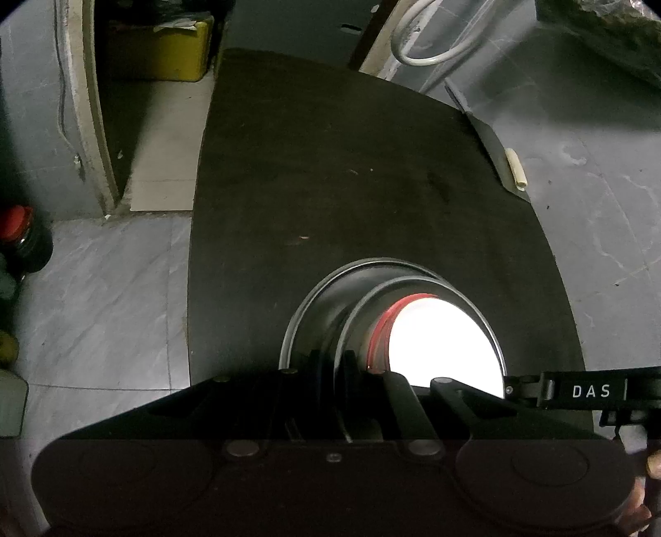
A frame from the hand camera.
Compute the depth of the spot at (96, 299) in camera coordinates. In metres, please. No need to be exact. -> 0.78
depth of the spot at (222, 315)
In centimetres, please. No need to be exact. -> 19
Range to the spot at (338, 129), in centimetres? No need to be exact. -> 31
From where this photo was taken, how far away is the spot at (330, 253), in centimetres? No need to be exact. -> 24
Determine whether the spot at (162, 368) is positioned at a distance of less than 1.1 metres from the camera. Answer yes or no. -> Yes.
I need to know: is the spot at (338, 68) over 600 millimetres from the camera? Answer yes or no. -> No.
